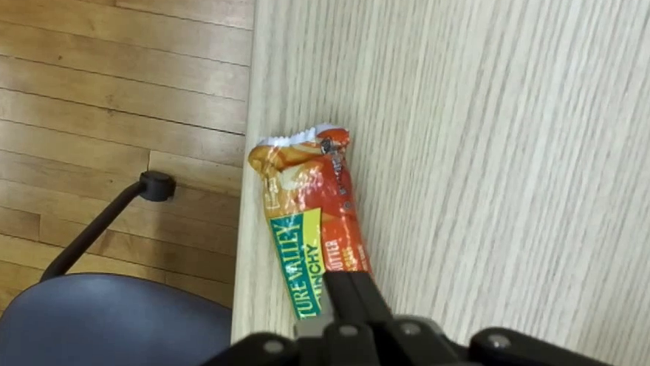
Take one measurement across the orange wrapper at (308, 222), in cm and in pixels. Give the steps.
True size ~ 3.9 cm
Endpoints: (271, 234), (355, 209)
Size in the image = sqrt((355 - 271)**2 + (234 - 209)**2) = 88 px
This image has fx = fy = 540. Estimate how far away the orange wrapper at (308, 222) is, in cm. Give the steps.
Distance from the camera = focal length * true size / size in the image = 540 * 3.9 / 88 = 23.9 cm
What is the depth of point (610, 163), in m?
0.237
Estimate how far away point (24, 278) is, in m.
1.137
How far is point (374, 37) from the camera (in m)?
0.234
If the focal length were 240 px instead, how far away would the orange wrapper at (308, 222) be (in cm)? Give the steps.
Distance from the camera = focal length * true size / size in the image = 240 * 3.9 / 88 = 10.6 cm
